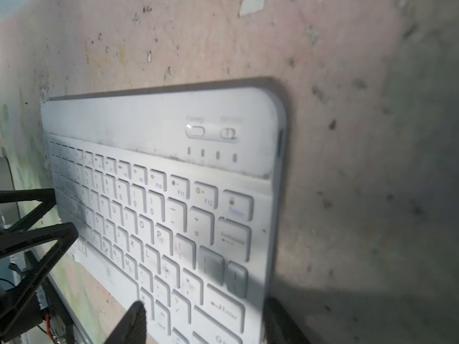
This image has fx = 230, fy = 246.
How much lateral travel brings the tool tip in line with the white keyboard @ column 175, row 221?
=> 12 millimeters left
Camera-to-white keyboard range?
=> 120 millimeters
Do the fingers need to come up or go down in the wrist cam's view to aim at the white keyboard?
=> up
